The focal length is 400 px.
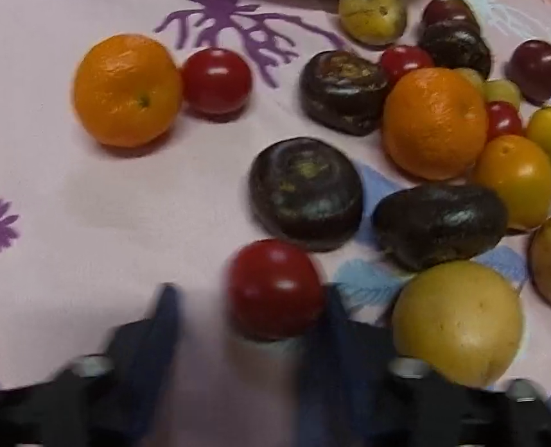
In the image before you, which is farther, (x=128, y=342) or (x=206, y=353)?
(x=206, y=353)

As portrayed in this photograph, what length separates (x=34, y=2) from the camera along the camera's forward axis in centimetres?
19.4

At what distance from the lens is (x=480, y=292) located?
10.8 centimetres

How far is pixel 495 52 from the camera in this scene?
229mm

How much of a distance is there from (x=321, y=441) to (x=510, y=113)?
0.164 metres

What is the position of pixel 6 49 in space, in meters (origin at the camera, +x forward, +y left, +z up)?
(0.172, 0.154, 0.098)

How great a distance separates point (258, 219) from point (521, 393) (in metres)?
0.106

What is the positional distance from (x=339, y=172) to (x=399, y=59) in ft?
0.258

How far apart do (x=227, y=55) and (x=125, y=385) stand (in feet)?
0.438

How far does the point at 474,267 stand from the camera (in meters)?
0.116

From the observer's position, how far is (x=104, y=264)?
5.08 inches

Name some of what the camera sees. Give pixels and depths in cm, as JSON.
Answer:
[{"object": "red tomato", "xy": [276, 288], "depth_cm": 11.0}, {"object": "yellow round fruit", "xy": [458, 324], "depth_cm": 10.4}]

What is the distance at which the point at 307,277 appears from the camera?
0.113 m

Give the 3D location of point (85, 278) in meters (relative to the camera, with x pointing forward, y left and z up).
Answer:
(0.125, 0.065, -0.020)

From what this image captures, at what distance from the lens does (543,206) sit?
0.139 metres

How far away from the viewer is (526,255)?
15.1 centimetres

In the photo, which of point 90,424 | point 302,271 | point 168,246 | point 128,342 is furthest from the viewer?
point 168,246

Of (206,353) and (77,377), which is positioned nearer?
(77,377)
